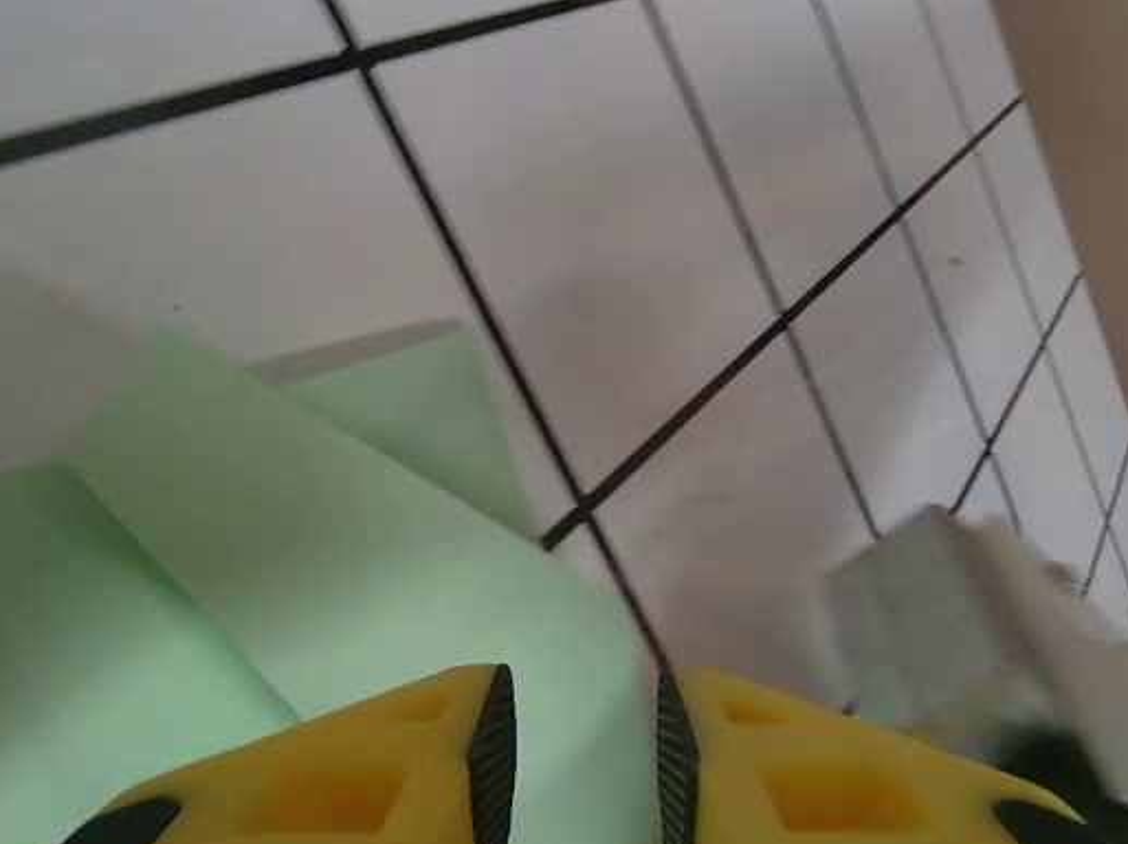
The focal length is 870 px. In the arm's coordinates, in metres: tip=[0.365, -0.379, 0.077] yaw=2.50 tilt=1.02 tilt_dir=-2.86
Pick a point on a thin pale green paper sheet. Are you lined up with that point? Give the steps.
Thin pale green paper sheet: pixel (355, 581)
Where the gripper would land if it went straight down: (307, 687)
Error right in the picture ~ 0.007 m
Error up in the picture ~ 0.016 m
Picture right, in the arm's axes = (cos(yaw), sin(yaw)) = (cos(2.50), sin(2.50)) = (-0.801, 0.598)
Picture up, in the arm's axes = (-sin(yaw), cos(yaw)) = (-0.598, -0.801)
Move = error right * picture right + error up * picture up = 0.007 * (-0.801, 0.598) + 0.016 * (-0.598, -0.801) = (-0.015, -0.009) m
New position = tip + move = (0.365, -0.379) + (-0.015, -0.009) = (0.350, -0.388) m
Length of the move = sqrt((-0.015)**2 + (-0.009)**2) = 0.017 m
Lined up (within 0.02 m)? 0.017 < 0.02, so yes
